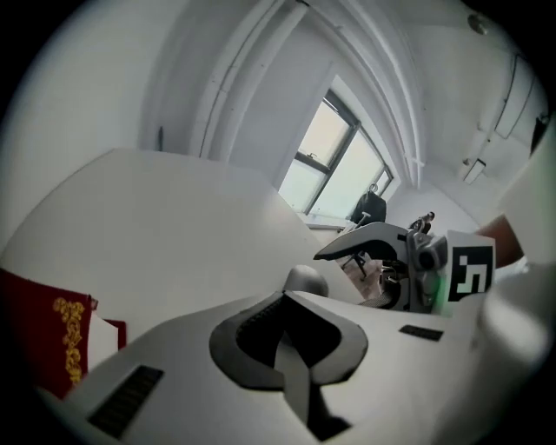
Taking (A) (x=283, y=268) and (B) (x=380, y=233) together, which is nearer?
(B) (x=380, y=233)

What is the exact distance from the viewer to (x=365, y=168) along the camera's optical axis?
7.166 ft

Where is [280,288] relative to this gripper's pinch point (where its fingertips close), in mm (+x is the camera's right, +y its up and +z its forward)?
(-8, -30, 53)

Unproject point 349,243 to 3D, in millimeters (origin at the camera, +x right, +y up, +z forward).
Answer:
(79, -22, 139)

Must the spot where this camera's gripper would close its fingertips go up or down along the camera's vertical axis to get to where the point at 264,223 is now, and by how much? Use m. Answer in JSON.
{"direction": "up", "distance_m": 0.056}

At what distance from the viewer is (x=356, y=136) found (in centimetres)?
161.9

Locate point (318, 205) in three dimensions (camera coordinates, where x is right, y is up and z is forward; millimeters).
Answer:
(685, 349, 2290)

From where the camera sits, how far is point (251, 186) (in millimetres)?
395

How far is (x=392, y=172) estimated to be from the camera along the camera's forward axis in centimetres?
250.5

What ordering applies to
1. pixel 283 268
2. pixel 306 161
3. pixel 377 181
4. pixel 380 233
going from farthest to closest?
pixel 377 181 > pixel 306 161 > pixel 283 268 > pixel 380 233

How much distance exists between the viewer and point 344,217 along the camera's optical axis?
3.04 meters

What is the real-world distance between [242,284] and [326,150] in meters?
2.02

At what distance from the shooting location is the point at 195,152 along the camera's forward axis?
656 mm

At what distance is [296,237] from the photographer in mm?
272

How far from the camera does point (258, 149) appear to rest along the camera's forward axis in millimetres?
1002

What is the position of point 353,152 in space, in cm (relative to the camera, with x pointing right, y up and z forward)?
(118.3, 118.0, 181.1)

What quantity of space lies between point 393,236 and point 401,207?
13.587 feet

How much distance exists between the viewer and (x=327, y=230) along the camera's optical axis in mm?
2322

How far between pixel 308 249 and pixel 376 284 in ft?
6.61

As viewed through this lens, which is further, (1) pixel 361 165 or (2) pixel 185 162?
(1) pixel 361 165

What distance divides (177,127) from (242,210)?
95.6 cm

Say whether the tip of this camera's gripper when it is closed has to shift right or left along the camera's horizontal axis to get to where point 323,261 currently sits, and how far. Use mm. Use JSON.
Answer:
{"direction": "right", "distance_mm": 77}

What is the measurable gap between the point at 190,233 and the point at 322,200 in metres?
2.30

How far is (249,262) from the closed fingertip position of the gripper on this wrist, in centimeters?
8.4

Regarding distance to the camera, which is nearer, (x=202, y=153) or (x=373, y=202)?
(x=202, y=153)

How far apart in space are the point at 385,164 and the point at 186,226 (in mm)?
3567

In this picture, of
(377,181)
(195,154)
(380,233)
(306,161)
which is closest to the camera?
(380,233)
